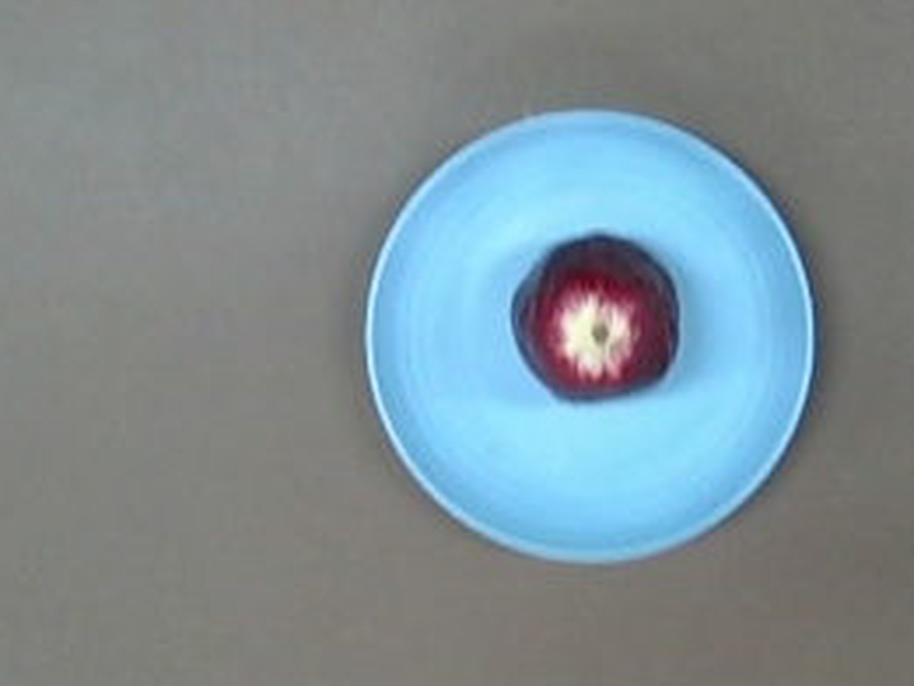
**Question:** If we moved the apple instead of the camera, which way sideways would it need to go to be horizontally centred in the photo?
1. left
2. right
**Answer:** 1

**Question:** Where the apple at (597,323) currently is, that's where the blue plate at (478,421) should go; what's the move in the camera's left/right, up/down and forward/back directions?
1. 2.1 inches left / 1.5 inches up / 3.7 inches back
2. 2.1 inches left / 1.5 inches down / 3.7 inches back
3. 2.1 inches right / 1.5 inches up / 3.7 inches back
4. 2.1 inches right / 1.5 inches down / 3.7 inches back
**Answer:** 3

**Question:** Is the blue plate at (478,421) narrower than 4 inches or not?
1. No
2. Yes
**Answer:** 1

